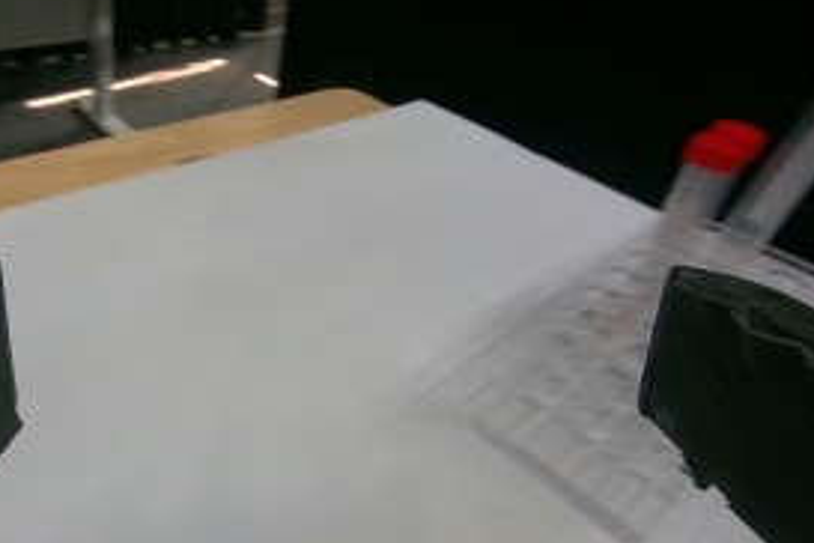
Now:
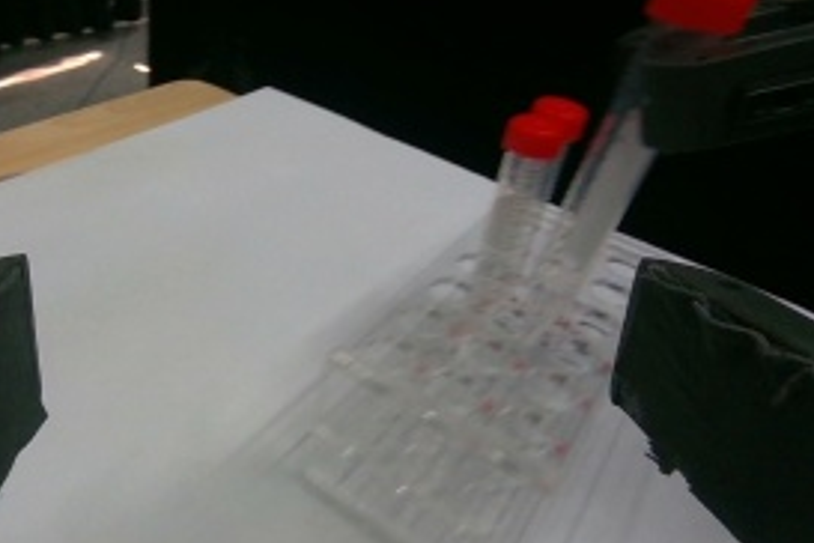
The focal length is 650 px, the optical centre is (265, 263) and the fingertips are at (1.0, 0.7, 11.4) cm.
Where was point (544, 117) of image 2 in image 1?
[724, 136]
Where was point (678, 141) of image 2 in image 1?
out of view
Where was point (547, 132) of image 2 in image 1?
[728, 149]
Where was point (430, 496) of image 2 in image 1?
[600, 442]
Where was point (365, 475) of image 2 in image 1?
[536, 425]
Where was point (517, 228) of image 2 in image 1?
[684, 236]
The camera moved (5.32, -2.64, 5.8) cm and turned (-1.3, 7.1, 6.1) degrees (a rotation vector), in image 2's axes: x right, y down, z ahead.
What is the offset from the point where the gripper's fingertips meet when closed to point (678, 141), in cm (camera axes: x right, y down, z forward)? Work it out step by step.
In image 1: out of view, so can't triangulate
Depth by eye ~ 16.1 cm
Right of the camera = (x - centre x) * depth / focal length = (678 - 265) * 16.1 / 650 = 10.2 cm
Down from the camera = (y - centre y) * depth / focal length = (141 - 263) * 16.1 / 650 = -3.0 cm
From the fingertips = (right, down, depth) - fingertips = (10.2, -3.0, 16.1) - (1.0, 0.7, 11.4) = (9.2, -3.7, 4.7) cm
Between the fingers? no
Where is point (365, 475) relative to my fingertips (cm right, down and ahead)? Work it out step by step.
In image 1: (536, 425)
Lens distortion: small
Corrected for the turn = (536, 425) rotated by (1.3, -7.1, -6.1) degrees = (459, 379)
Parallax in y = 379 - 475 = -96 px
Pixels from centre = 379 - 263 = 116 px
Depth = (focal length * move down - pixels from centre * move ahead) / parallax = (650 * (-2.64) - 116 * 5.8) / (-96) = (-1716 - 672.8) / (-96) = -2388.8 / (-96) = 24.9 cm
Right of the camera = (x - centre x) * depth / focal length = (365 - 265) * 24.9 / 650 = 3.8 cm
Down from the camera = (y - centre y) * depth / focal length = (475 - 263) * 24.9 / 650 = 8.1 cm
From the fingertips = (right, down, depth) - fingertips = (3.8, 8.1, 24.9) - (1.0, 0.7, 11.4) = (2.8, 7.4, 13.5) cm
Between the fingers? no
